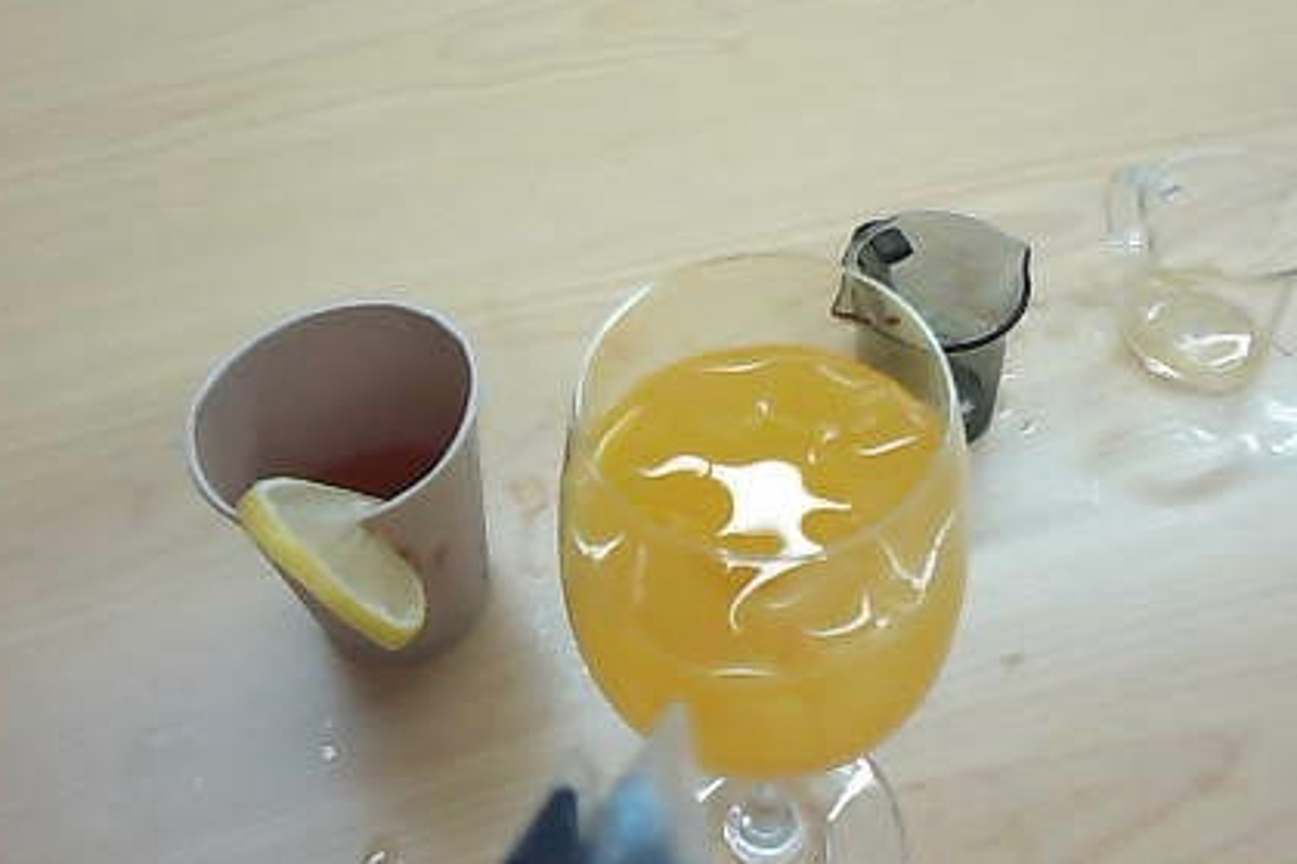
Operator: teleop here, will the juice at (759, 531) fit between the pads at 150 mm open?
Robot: yes
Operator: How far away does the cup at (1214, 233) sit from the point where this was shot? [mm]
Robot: The cup at (1214, 233) sits about 526 mm away.
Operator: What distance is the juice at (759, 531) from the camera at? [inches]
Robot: Depth: 9.7 in.
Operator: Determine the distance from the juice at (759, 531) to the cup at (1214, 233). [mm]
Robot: They're about 336 mm apart.
